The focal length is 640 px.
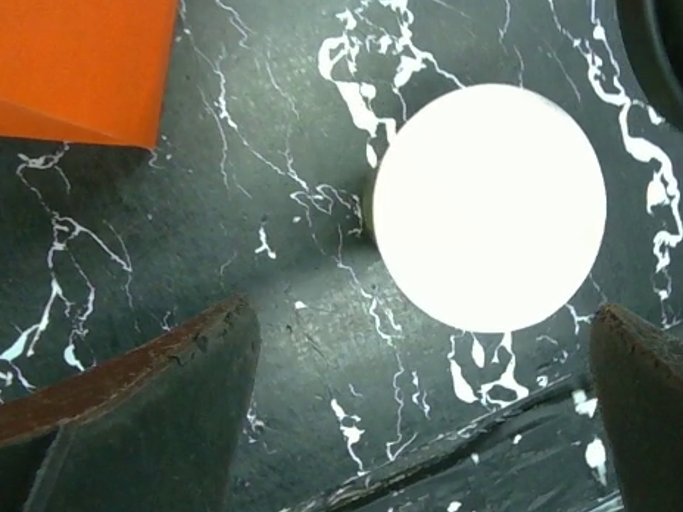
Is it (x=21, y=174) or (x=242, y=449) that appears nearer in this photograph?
(x=21, y=174)

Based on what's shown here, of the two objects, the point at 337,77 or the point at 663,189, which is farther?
the point at 663,189

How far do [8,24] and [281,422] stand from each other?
0.247m

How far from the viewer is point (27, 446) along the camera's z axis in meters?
0.072

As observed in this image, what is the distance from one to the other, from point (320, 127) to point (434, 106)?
0.114 meters

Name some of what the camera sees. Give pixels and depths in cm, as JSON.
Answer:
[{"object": "open cup", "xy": [489, 205], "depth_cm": 21.9}]

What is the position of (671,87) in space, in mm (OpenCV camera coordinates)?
(84, -43, 150)

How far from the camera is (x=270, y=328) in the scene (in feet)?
1.070

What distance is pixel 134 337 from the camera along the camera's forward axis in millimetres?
318

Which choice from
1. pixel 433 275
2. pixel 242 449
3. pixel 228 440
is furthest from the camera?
pixel 242 449

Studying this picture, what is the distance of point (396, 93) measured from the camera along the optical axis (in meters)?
0.322

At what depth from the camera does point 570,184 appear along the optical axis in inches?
8.80

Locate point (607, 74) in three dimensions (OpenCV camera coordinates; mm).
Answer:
(148, -102, 336)

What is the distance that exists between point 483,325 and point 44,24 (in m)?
0.158

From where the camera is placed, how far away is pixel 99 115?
198mm

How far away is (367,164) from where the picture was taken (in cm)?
32.4

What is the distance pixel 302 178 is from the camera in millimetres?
321

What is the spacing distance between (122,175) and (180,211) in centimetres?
3.0
